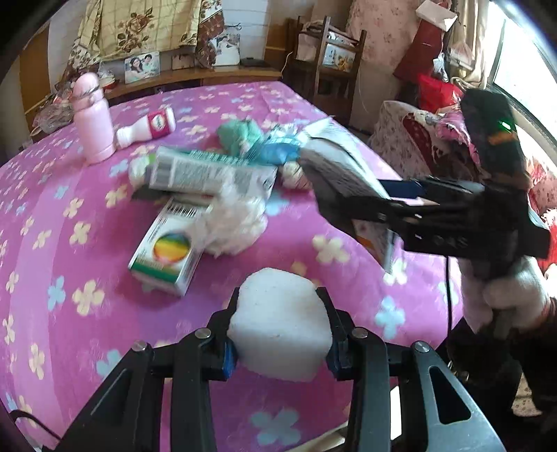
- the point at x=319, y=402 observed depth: 5 inches
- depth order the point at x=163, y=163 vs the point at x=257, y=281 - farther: the point at x=163, y=163
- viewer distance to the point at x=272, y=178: 8 inches
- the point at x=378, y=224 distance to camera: 6 inches
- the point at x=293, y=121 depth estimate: 17 inches
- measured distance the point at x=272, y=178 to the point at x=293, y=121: 11 inches
